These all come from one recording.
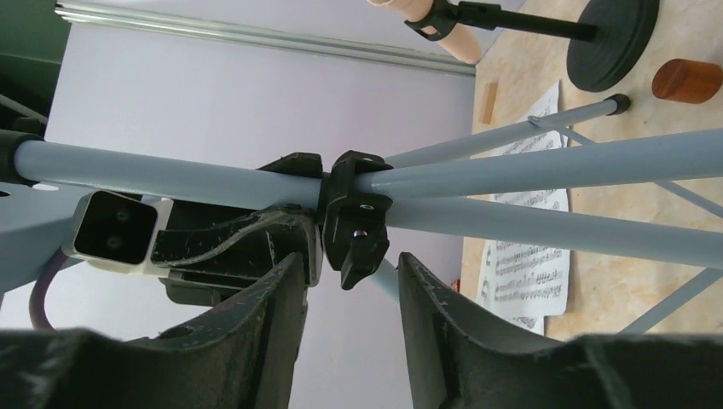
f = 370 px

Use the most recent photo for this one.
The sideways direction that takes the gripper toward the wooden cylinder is right.
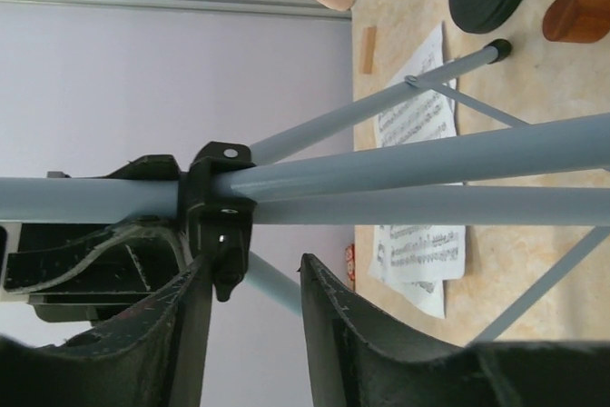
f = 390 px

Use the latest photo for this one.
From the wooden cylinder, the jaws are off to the left as seen in the photo.
